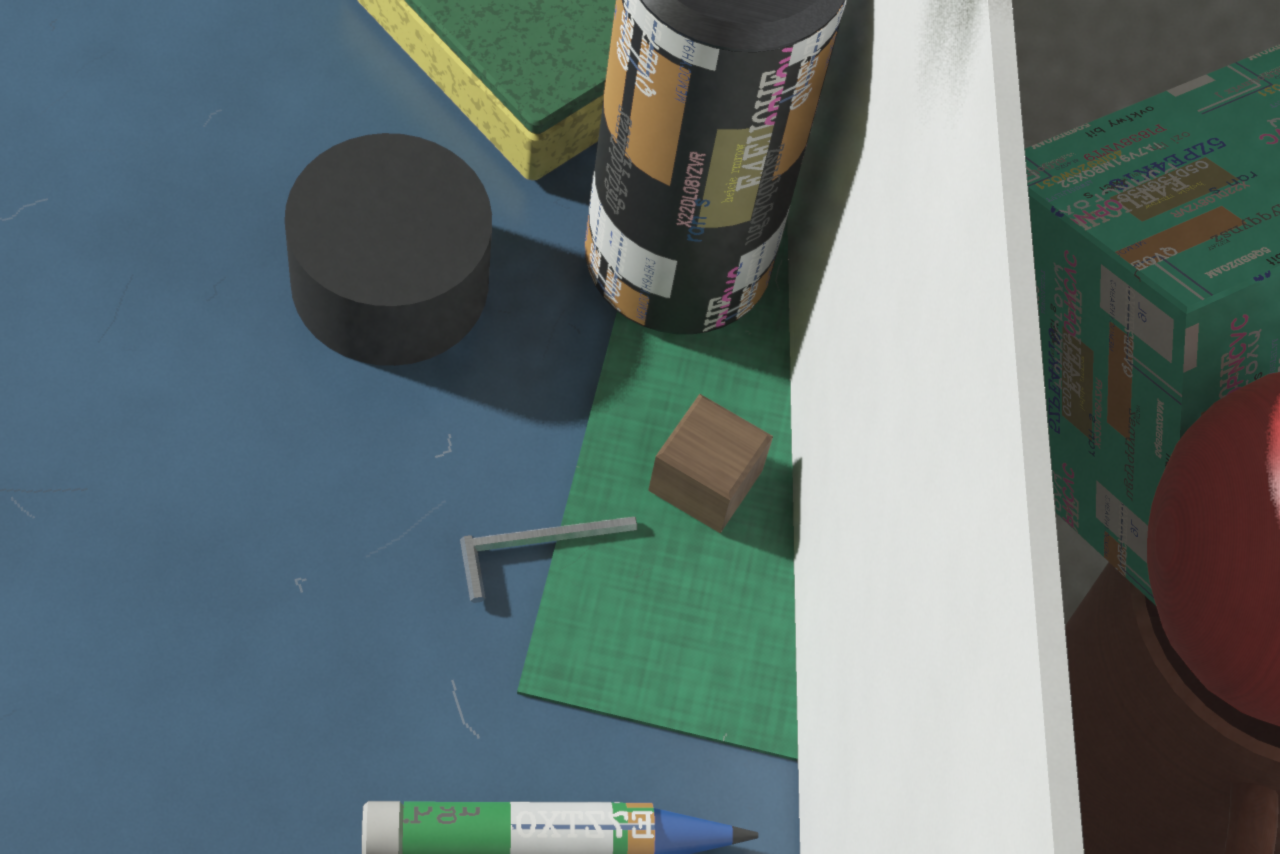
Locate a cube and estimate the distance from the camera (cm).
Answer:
(709,463), 55.5 cm

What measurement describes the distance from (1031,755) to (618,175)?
259mm

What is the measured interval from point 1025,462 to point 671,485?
0.23 metres

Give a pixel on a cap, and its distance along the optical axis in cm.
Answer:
[388, 248], 56.8 cm

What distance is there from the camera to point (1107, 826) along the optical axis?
0.51 meters

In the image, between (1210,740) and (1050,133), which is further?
(1050,133)

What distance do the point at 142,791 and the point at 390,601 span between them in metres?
0.08

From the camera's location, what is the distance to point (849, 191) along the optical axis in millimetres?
515

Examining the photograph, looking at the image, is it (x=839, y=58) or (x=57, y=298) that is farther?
(x=57, y=298)

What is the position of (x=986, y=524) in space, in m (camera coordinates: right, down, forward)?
(0.058, 0.016, 0.358)

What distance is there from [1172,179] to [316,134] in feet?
0.93

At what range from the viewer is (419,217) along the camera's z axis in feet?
1.88

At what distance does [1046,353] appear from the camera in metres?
0.45

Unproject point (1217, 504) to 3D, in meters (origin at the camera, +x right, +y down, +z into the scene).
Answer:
(0.100, 0.013, 0.374)

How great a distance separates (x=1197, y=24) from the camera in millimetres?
589

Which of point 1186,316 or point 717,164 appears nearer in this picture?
point 1186,316

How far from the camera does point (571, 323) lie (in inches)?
23.58

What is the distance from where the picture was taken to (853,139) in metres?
0.51

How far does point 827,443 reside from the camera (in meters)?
0.53
